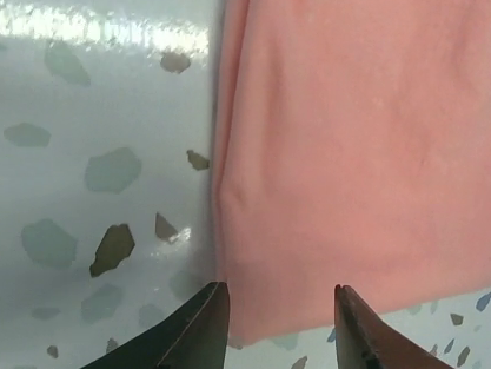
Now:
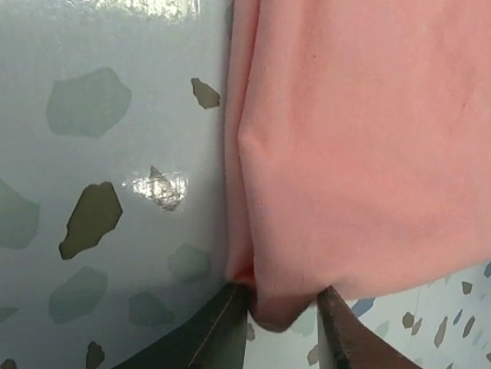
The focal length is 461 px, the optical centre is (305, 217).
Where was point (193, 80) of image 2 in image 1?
[188, 152]
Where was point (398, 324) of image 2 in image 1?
hidden
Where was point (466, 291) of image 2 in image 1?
[457, 323]
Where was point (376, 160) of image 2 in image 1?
[339, 207]
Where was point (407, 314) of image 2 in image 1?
hidden
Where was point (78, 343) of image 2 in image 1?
[101, 338]
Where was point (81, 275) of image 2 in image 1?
[104, 288]
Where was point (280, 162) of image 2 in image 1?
[254, 209]
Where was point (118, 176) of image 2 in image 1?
[132, 219]
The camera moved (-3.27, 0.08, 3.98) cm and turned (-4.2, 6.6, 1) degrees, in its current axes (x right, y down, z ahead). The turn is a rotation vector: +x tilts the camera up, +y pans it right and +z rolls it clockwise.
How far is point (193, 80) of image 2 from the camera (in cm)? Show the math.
Same point in image 1: (188, 152)
Lens distortion: small
With the camera's turn undone = (188, 152) rotated by (4.2, -6.6, -1) degrees = (126, 117)
Parallax in x = 126 - 193 = -67 px
Pixels from centre = 126 - 305 = -179 px
Depth = (focal length × move right - pixels from centre × move ahead) / parallax = (461 × (-3.27) - (-179) × 3.98) / (-67) = (-1507.47 - (-712.42)) / (-67) = -795.05 / (-67) = 11.9 cm
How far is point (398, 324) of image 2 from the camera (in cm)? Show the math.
Same point in image 1: hidden, so can't triangulate
Estimated depth ≈ 23.6 cm
